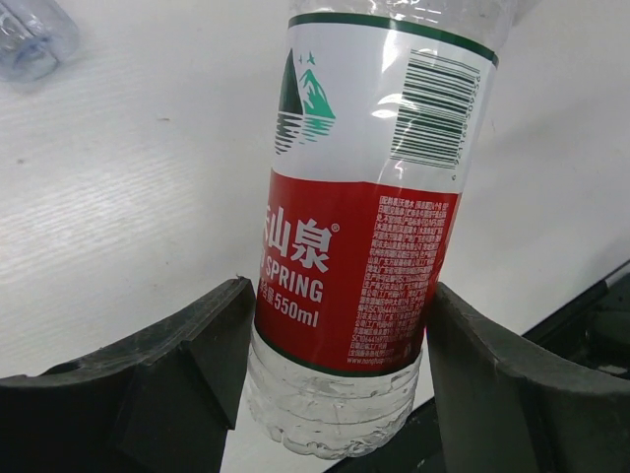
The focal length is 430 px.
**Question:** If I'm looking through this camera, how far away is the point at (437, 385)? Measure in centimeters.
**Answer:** 12.0

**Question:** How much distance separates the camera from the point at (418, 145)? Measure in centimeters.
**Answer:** 10.2

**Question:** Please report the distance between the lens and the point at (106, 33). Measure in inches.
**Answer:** 12.0

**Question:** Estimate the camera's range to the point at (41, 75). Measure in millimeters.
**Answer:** 289

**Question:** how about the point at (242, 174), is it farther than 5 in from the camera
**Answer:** Yes

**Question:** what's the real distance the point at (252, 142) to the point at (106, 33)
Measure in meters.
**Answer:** 0.119

